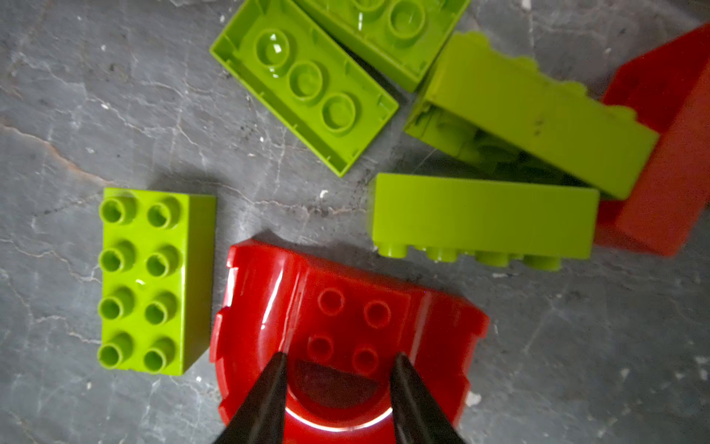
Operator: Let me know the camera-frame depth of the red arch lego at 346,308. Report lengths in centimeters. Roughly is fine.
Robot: 8 cm
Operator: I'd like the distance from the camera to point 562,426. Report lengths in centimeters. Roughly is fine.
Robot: 11 cm
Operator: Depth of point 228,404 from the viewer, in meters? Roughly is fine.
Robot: 0.09 m
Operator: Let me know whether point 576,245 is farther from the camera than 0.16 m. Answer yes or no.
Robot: no
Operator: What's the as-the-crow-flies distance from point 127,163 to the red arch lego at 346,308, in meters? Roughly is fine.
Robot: 0.11 m
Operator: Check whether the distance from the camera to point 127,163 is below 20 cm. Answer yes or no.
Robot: yes
